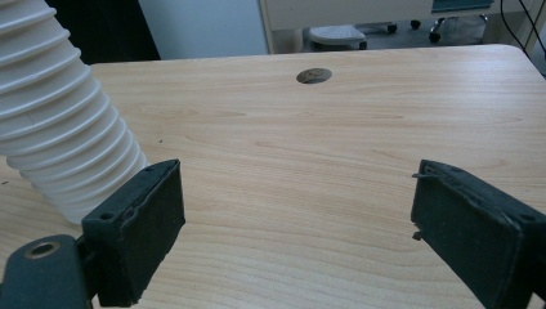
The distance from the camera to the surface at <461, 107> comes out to 0.28 metres.
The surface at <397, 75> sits 0.35 metres from the camera.
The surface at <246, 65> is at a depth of 0.46 metres.
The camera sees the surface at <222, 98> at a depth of 0.39 metres.
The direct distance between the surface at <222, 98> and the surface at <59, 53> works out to 0.21 metres.
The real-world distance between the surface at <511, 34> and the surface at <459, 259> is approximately 1.53 metres.
